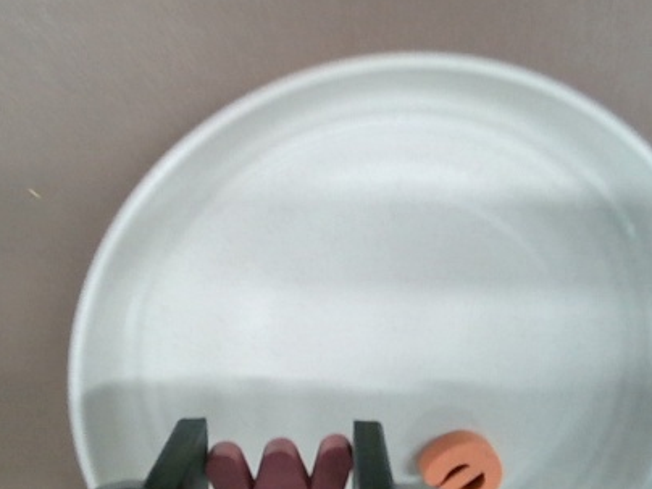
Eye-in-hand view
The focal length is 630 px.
Has pixel <473, 123> got more than 350 mm of space between it and the camera? Write 1 for yes and 0 for no.
0
From where this photo was taken, how far away is the beige plate @ <449, 246> (mm)?
Approximately 197 mm
Distance of pixel <425, 205> from the lens (mm)?
Approximately 194 mm
Camera distance of pixel <110, 391> (mm)?
Approximately 187 mm
